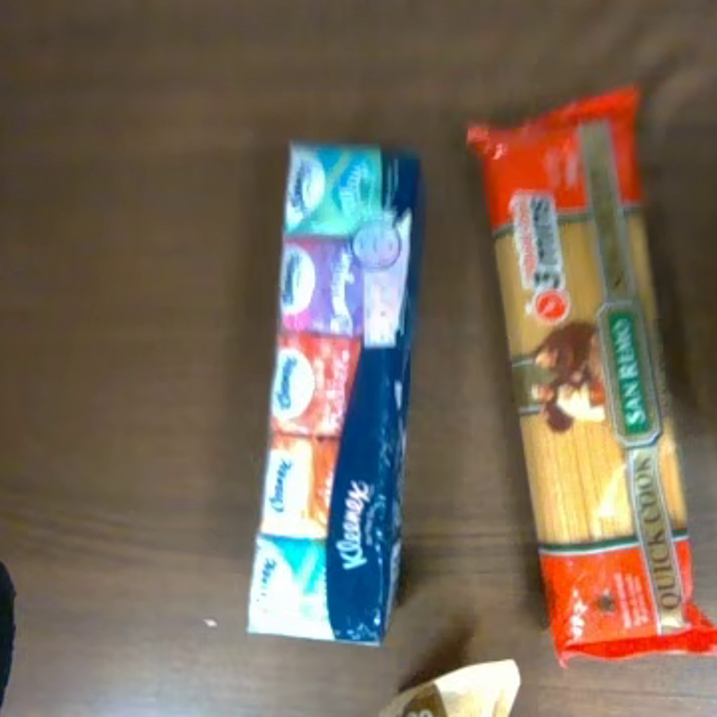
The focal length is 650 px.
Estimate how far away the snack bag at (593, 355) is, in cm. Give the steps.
Real size ≈ 30.2 cm
Endpoints: (551, 112), (645, 651)
Apparent size = √((645 - 551)² + (651 - 112)²) = 547 px
Distance = focal length × real size / apparent size = 650 × 30.2 / 547 = 35.9 cm
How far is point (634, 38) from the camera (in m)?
0.402
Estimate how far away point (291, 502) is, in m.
0.344
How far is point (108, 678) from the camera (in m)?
0.409
